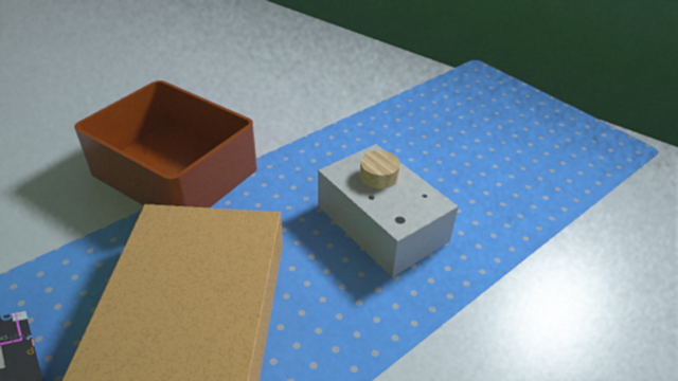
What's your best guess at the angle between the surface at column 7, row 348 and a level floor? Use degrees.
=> approximately 20°
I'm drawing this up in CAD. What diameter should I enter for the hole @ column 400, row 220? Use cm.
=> approximately 0.9 centimetres
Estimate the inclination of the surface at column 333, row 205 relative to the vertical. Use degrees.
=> approximately 0°
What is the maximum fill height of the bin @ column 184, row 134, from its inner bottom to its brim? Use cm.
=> approximately 5.2 centimetres
